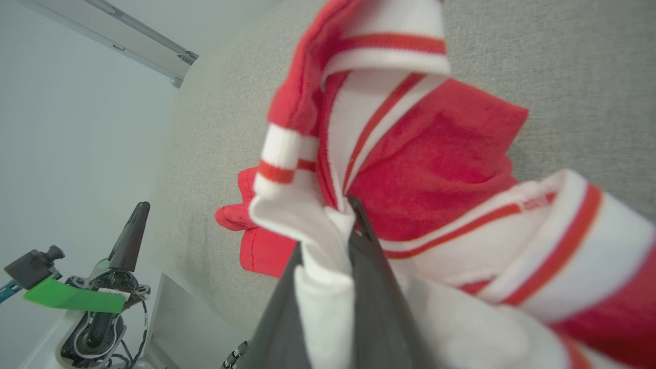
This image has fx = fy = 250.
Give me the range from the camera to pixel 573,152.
141mm.

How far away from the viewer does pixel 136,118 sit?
957mm.

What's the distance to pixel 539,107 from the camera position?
155mm.

